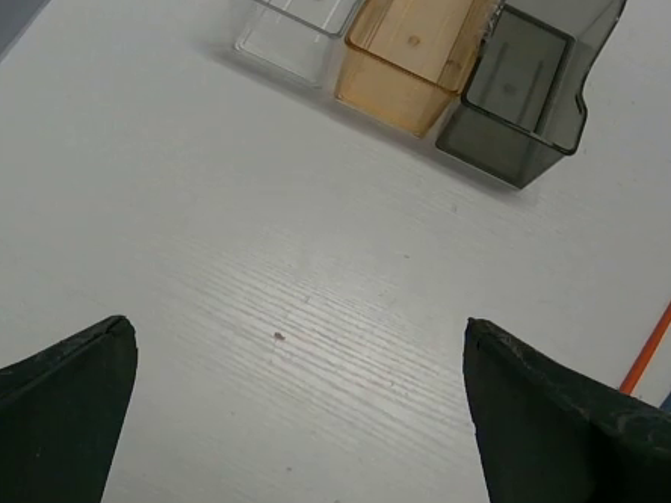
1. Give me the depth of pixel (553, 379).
10.0 cm
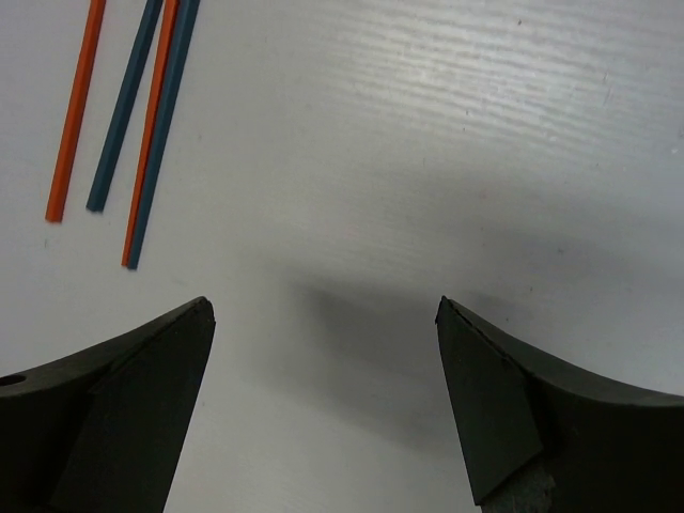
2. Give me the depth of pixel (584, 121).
16.2 cm
